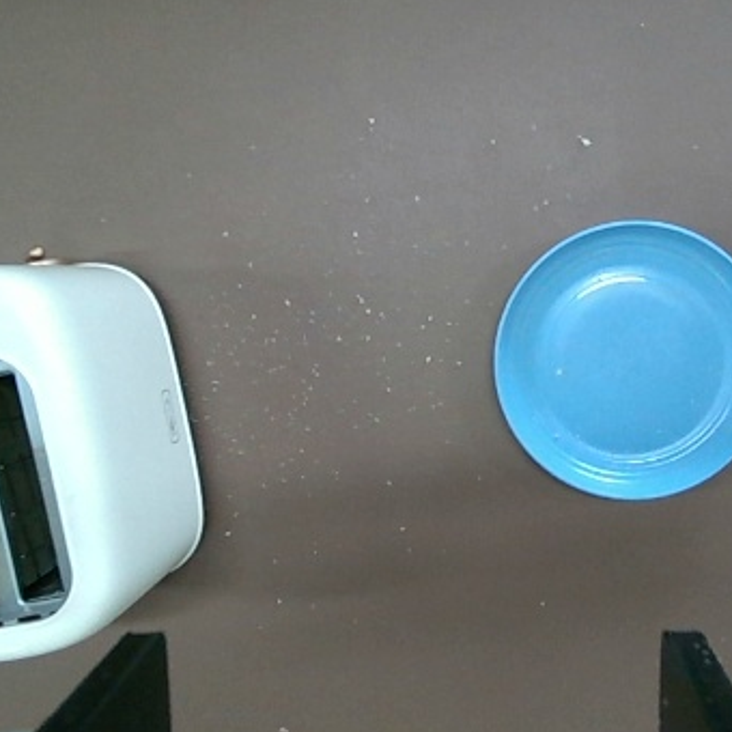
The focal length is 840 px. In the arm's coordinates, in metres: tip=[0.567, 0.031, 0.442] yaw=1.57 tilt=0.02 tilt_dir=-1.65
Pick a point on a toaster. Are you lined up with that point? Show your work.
Toaster: pixel (44, 356)
Going straight down, the gripper lands at: (470, 366)
Offset right in the image ≈ -0.229 m
Offset up in the image ≈ 0.030 m
Image right, in the arm's axes = (cos(yaw), sin(yaw)) = (cos(1.57), sin(1.57)) = (0.001, 1.000)
Image up, in the arm's axes = (-sin(yaw), cos(yaw)) = (-1.000, 0.001)
Move = offset right · image right + offset up · image up = -0.229 · (0.001, 1.000) + 0.030 · (-1.000, 0.001) = (-0.030, -0.229) m
Target = tip + move = (0.567, 0.031) + (-0.030, -0.229) = (0.537, -0.198) m
Distance to move = √((-0.030)² + (-0.229)²) = 0.231 m
Lined up (within 0.02 m)? 0.231 ≥ 0.02, so no
